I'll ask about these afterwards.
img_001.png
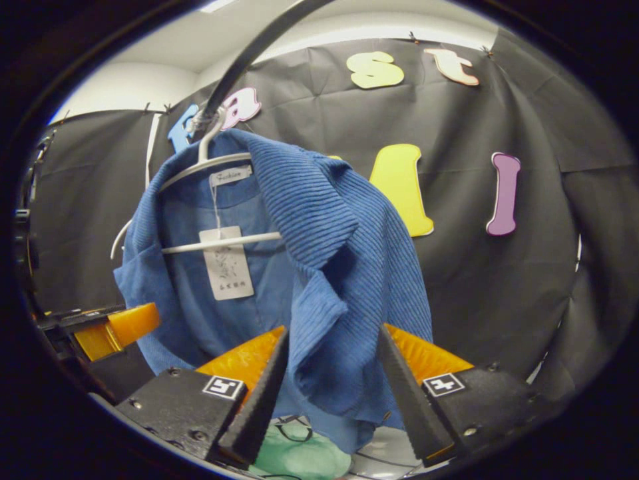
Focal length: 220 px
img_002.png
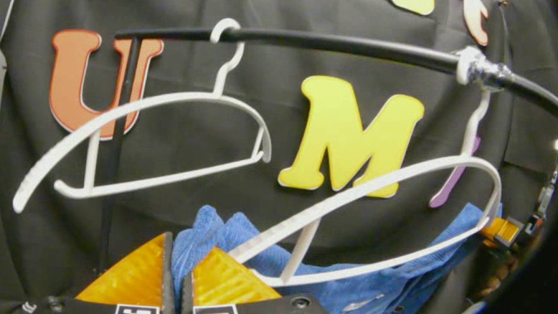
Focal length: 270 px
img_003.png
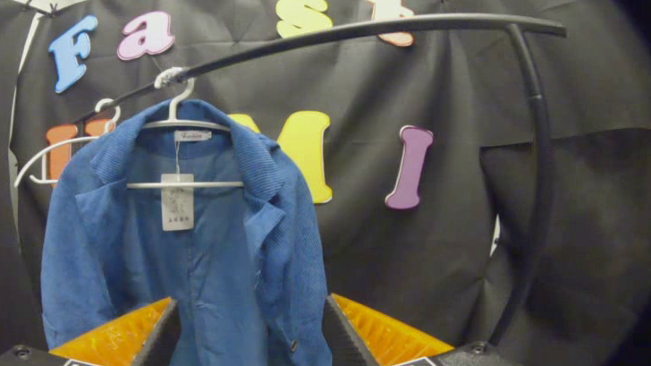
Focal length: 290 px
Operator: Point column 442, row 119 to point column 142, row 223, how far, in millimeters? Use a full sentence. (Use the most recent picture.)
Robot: From point column 442, row 119 to point column 142, row 223 it is 985 mm.
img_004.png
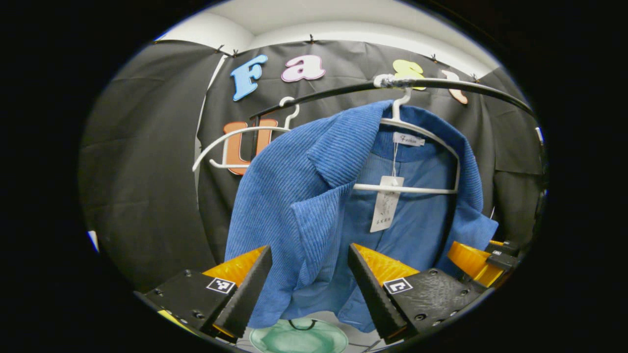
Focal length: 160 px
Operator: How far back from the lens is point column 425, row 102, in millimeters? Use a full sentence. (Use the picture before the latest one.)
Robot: The camera's distance to point column 425, row 102 comes out to 925 mm.
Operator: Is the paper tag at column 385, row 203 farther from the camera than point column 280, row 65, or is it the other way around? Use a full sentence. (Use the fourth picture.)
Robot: Of the paper tag at column 385, row 203 and point column 280, row 65, the camera is farther from point column 280, row 65.
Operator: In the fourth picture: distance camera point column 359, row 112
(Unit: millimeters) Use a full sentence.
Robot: The camera's distance to point column 359, row 112 comes out to 147 mm.
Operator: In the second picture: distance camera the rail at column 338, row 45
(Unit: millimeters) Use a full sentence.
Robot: The camera is separated from the rail at column 338, row 45 by 193 mm.
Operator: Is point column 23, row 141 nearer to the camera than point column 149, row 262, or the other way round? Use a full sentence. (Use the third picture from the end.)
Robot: Measured from the camera, the closer of point column 149, row 262 and point column 23, row 141 is point column 149, row 262.
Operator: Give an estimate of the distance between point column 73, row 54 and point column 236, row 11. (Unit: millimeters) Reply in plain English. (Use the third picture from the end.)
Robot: Straight-line distance, point column 73, row 54 to point column 236, row 11: 411 mm.
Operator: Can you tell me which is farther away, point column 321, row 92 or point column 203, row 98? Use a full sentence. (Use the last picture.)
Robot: Of the pair point column 321, row 92 and point column 203, row 98, the one farther out is point column 203, row 98.
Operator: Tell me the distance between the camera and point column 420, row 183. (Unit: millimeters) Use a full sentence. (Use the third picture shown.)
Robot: Point column 420, row 183 sits 951 mm from the camera.
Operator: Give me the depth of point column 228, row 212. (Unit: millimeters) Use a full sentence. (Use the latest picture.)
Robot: Point column 228, row 212 appears at a camera distance of 744 mm.
